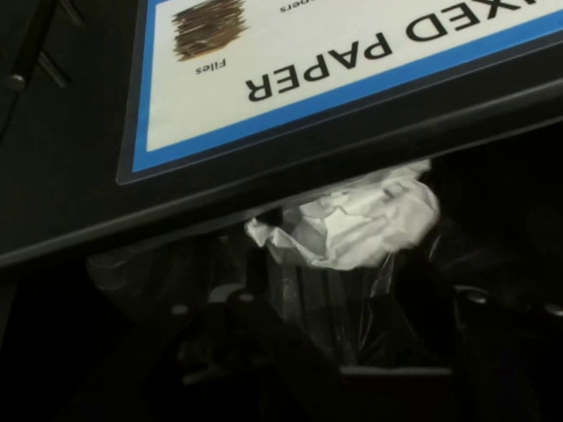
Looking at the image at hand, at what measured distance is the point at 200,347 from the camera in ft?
0.366

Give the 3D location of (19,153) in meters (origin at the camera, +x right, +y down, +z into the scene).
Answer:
(-0.157, -0.035, 0.248)

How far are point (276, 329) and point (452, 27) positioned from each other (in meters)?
0.172

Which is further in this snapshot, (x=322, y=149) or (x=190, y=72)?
(x=190, y=72)

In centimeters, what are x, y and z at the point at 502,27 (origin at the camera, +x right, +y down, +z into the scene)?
(9.6, -8.1, 19.5)

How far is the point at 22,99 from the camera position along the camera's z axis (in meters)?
0.286

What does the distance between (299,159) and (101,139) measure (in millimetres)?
119

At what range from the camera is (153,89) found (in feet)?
0.806

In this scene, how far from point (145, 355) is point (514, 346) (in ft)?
0.270

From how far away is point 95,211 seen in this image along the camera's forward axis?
203 mm

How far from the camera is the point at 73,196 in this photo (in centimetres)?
21.4

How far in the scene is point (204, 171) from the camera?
19.6 centimetres

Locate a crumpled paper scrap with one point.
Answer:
(372, 219)

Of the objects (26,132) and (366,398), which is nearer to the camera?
(366,398)

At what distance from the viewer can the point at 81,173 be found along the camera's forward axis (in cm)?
22.1

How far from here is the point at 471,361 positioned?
3.65 inches

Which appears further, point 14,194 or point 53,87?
point 53,87

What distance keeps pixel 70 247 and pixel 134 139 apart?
0.064 m
